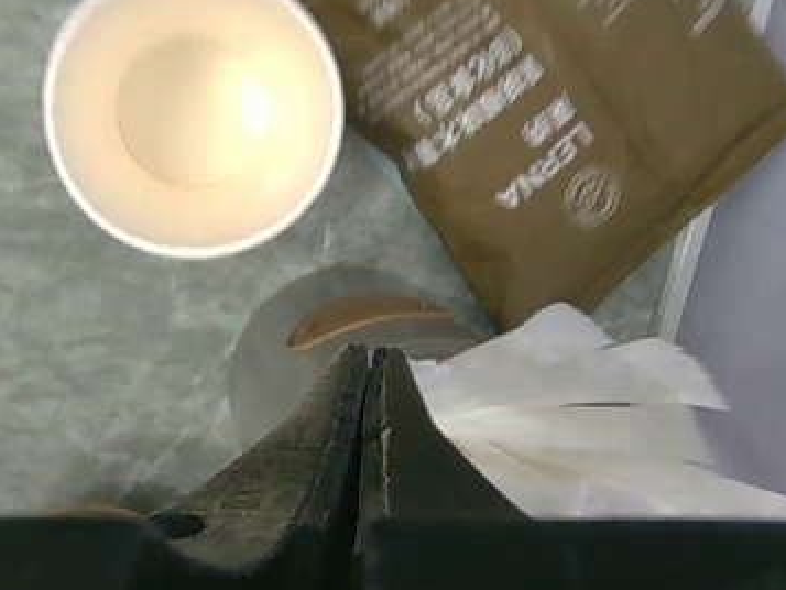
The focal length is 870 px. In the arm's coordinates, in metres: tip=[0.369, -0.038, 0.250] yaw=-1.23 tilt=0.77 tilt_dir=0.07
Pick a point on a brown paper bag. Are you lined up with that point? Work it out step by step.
Brown paper bag: at (566, 84)
Where the gripper would land, going straight down: (259, 224)
Offset right in the image ≈ 0.124 m
Offset up in the image ≈ 0.059 m
Image right, in the arm's axes = (cos(yaw), sin(yaw)) = (cos(-1.23), sin(-1.23)) = (0.334, -0.942)
Image up, in the arm's axes = (-sin(yaw), cos(yaw)) = (0.942, 0.334)
Move = offset right × image right + offset up × image up = 0.124 × (0.334, -0.942) + 0.059 × (0.942, 0.334) = (0.097, -0.097) m
New position = tip + move = (0.369, -0.038) + (0.097, -0.097) = (0.466, -0.135) m
Distance to move = √(0.097² + (-0.097)²) = 0.137 m
Lined up (within 0.02 m)? 0.137 ≥ 0.02, so no
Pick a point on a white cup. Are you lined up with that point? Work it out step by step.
White cup: at (194, 95)
Where the gripper would land, going straight down: (259, 224)
Offset right in the image ≈ -0.026 m
Offset up in the image ≈ 0.055 m
Image right, in the arm's axes = (cos(yaw), sin(yaw)) = (cos(-1.23), sin(-1.23)) = (0.334, -0.942)
Image up, in the arm's axes = (-sin(yaw), cos(yaw)) = (0.942, 0.334)
Move = offset right × image right + offset up × image up = -0.026 × (0.334, -0.942) + 0.055 × (0.942, 0.334) = (0.043, 0.043) m
New position = tip + move = (0.369, -0.038) + (0.043, 0.043) = (0.412, 0.005) m
Distance to move = √(0.043² + 0.043²) = 0.061 m
Lined up (within 0.02 m)? 0.061 ≥ 0.02, so no
